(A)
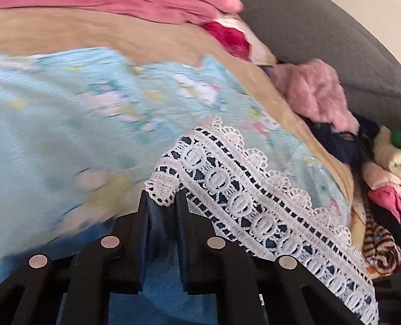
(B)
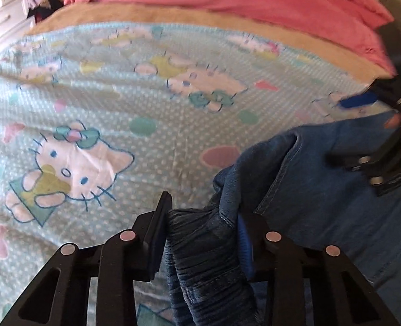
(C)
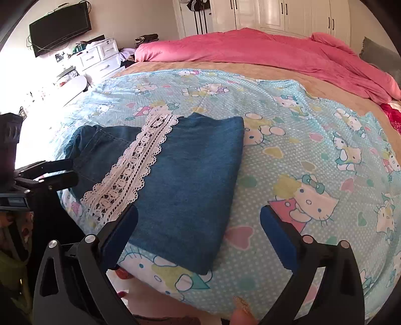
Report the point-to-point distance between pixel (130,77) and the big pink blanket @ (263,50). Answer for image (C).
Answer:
64.4 centimetres.
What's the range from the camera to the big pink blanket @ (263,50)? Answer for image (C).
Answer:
52.3 centimetres.
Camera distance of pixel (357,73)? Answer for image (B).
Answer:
35.3 centimetres.
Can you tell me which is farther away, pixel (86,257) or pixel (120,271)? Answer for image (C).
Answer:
Pixel (120,271).
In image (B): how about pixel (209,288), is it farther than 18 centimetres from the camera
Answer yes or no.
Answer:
No.
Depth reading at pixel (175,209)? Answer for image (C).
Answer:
16.4 centimetres.
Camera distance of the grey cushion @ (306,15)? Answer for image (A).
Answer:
104.8 centimetres.
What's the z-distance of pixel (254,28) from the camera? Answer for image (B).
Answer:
37.6 centimetres.
